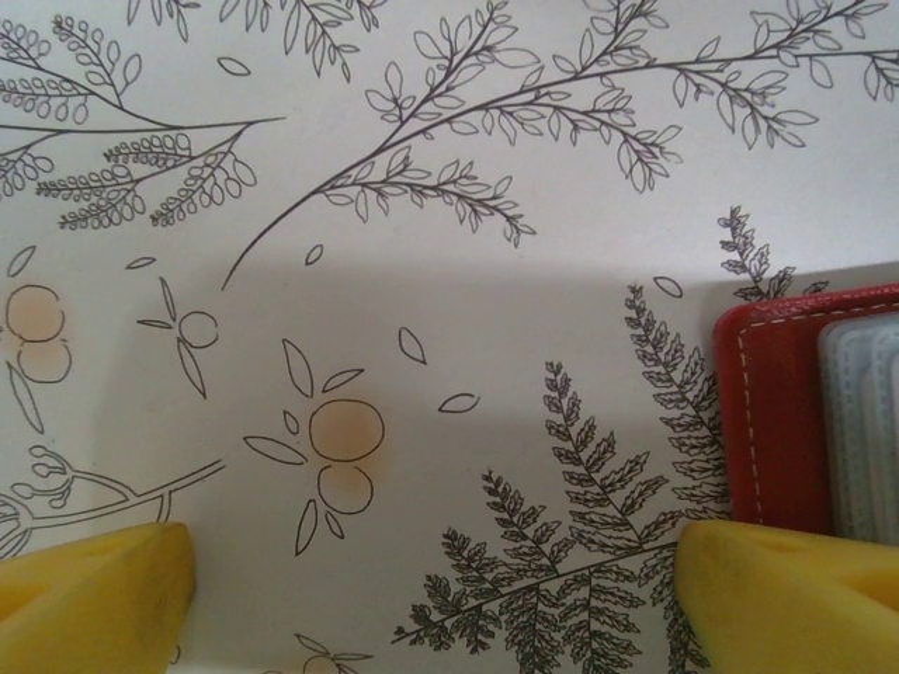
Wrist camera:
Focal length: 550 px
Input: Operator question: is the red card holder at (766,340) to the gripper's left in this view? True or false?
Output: false
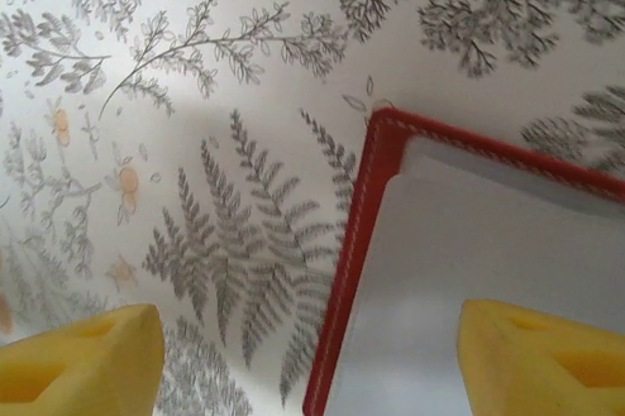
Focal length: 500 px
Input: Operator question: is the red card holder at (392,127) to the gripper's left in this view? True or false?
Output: false
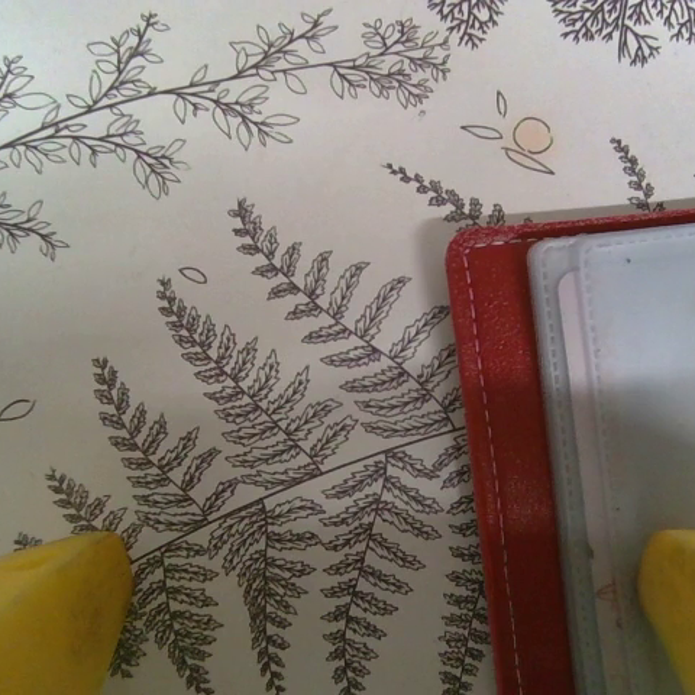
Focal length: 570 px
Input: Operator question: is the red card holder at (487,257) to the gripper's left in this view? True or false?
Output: false
